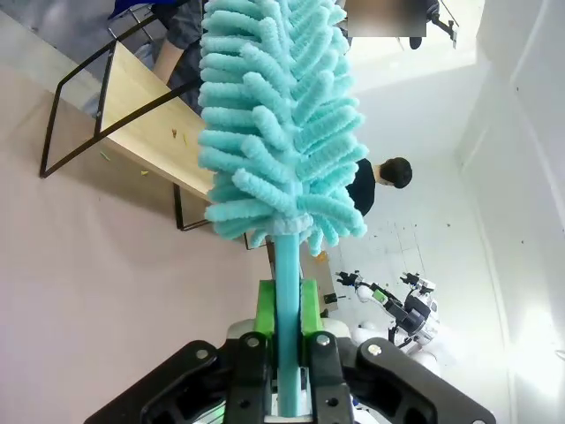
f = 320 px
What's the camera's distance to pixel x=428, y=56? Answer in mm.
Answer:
2336 millimeters
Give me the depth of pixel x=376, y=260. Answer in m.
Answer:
3.542 meters
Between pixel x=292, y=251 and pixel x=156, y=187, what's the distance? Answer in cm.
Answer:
79.7 centimeters
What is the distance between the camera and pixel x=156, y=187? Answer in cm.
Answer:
84.6 centimeters
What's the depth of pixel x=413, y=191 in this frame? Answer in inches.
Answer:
145.1 inches
